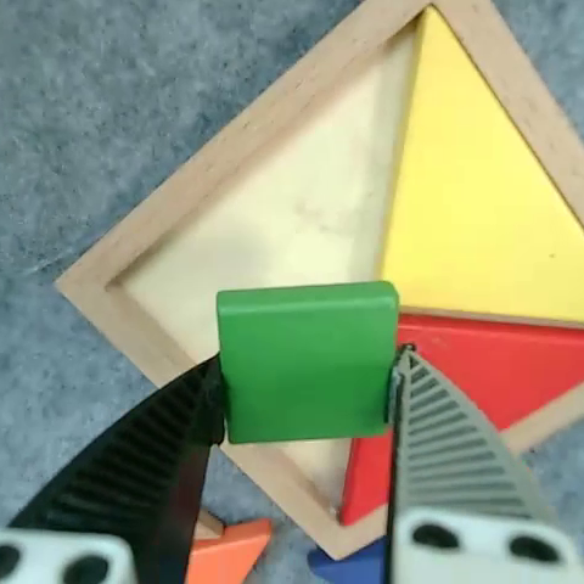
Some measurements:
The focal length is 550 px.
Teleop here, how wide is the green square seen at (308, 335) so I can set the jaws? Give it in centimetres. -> I'd say 3.7 centimetres.
